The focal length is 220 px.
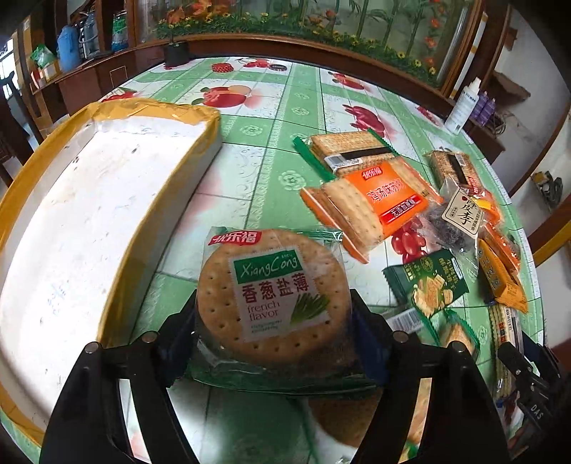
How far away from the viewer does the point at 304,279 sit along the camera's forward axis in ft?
0.334

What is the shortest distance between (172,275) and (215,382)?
0.227 feet

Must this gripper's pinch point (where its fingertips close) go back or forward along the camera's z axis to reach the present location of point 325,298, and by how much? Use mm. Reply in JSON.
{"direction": "back", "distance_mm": 35}

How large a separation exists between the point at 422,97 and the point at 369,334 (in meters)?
1.371

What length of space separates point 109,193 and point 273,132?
16.9 centimetres

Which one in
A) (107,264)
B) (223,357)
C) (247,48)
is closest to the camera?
(223,357)

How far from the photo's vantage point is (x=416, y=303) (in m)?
0.123

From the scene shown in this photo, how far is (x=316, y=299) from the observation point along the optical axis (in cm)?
9.5

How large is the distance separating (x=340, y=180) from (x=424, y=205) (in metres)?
0.079

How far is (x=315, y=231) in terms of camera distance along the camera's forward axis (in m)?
0.136

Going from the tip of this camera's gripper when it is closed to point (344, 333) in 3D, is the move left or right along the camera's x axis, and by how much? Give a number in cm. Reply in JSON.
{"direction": "right", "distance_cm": 3.2}

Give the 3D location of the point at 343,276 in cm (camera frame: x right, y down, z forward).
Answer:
(3.4, 2.1, 10.4)

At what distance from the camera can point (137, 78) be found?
0.292 m

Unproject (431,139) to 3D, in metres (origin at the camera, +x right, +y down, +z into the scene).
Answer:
(0.285, -0.172, 0.295)

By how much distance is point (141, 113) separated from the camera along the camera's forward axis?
0.169 metres

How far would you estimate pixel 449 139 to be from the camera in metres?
0.328

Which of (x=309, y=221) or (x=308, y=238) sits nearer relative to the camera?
(x=308, y=238)

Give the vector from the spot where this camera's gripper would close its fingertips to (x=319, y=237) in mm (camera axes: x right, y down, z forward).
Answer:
(27, -33, 0)

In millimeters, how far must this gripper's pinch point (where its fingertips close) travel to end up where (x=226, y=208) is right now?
67

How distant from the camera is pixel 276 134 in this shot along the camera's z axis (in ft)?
0.690

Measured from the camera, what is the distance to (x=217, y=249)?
11.2 centimetres

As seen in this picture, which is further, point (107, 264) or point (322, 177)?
point (322, 177)

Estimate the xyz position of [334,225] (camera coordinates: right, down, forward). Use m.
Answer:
(0.040, -0.006, 0.145)

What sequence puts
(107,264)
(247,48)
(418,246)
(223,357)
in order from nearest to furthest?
(223,357), (107,264), (418,246), (247,48)

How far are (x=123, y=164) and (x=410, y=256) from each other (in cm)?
26.6

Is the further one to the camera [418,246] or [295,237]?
[418,246]

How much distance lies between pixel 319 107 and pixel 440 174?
18.4 cm
